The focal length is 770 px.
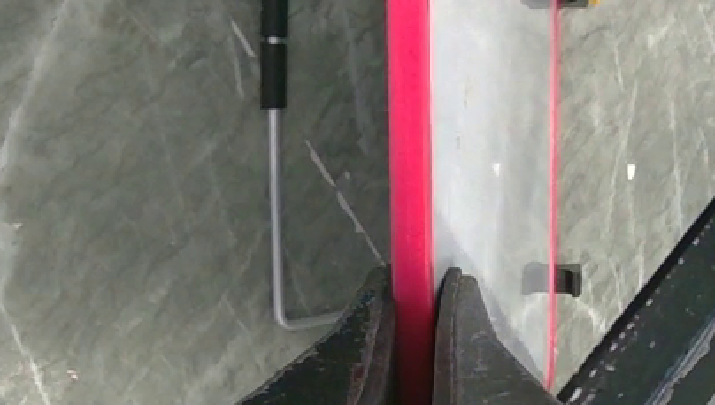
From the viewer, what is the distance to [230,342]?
0.32 meters

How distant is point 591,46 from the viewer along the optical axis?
16.53 inches

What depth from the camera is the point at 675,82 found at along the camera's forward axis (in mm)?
468

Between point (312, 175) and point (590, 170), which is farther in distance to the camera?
point (590, 170)

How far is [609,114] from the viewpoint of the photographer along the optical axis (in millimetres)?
436

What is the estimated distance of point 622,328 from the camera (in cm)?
46.6

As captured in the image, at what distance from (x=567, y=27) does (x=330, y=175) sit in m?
0.17

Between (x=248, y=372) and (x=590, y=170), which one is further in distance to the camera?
(x=590, y=170)

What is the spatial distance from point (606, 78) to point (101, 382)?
30.6 cm

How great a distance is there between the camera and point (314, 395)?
8.7 centimetres

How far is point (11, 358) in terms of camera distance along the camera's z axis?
277 millimetres

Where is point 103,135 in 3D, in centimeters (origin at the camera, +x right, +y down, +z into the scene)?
(-8.9, -2.4, 28.5)

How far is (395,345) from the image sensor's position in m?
0.10

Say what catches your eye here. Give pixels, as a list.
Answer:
- black clip [563,280]

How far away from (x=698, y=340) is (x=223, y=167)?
1.199 feet

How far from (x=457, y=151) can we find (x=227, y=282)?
0.19 metres

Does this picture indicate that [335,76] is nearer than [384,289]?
No

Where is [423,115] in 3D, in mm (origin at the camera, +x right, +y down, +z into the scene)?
(11, -13, 119)
